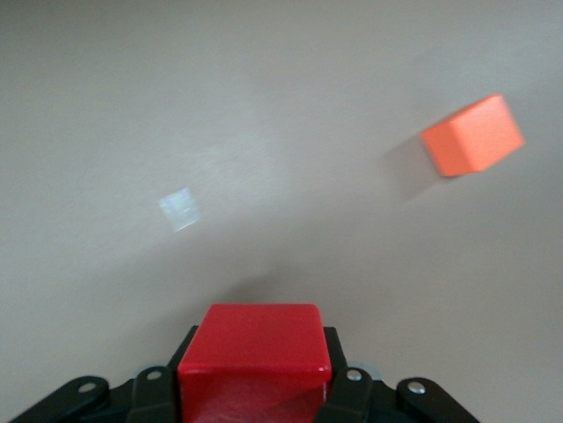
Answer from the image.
**Measure the straight-line distance from the spot at pixel (374,264) to the red block at (256,353). Measure in cm. Digits only.**
21.8

**Which is nearer to the camera, would you say: the spot at pixel (156,330) or the red block at (256,353)?**
red block at (256,353)

**Between the spot at pixel (15,55) and the spot at pixel (220,70), what's the distance, in cm? Digits only.**
16.1

**Tell me the distance between the camera and the spot at pixel (220,70). Measure in cm. Digits only.**
29.7

**Estimate the camera's range to the spot at pixel (258,66). Measure in cm. Digits only.**
30.2

**What's the camera depth reading for the spot at pixel (374,264), in cm? Digits only.**
32.1

**The spot at pixel (15,55) is how far from the camera, in cm? Digits only.**
27.1

